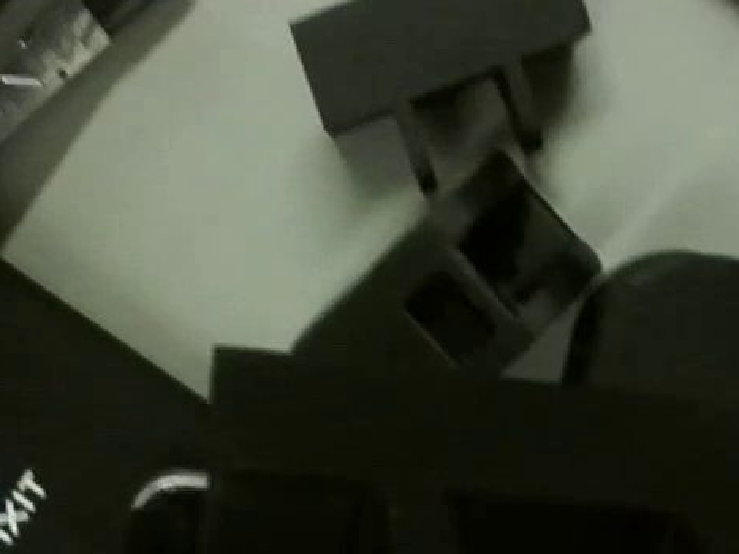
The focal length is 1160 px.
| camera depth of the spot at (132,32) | 365 millimeters. |
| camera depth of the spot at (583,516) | 126 millimeters. |
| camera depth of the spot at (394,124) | 365 millimeters. |
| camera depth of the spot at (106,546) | 345 millimeters. |
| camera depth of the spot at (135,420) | 348 millimeters. |
